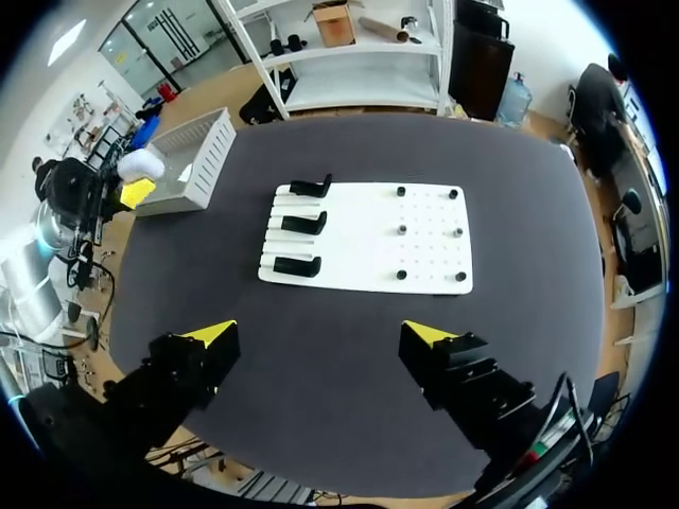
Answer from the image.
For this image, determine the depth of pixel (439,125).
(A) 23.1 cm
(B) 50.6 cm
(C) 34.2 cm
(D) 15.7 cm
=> (C) 34.2 cm
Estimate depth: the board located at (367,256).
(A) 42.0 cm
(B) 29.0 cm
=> (B) 29.0 cm
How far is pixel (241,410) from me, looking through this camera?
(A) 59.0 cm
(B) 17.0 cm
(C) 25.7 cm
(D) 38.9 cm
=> (C) 25.7 cm
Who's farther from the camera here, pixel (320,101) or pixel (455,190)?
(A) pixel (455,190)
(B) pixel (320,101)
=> (B) pixel (320,101)
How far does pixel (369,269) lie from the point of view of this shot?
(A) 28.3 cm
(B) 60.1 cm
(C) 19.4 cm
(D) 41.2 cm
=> (A) 28.3 cm
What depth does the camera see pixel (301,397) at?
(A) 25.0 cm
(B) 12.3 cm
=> (A) 25.0 cm
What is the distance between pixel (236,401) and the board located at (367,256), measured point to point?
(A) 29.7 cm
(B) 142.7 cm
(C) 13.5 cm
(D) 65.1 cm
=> (A) 29.7 cm
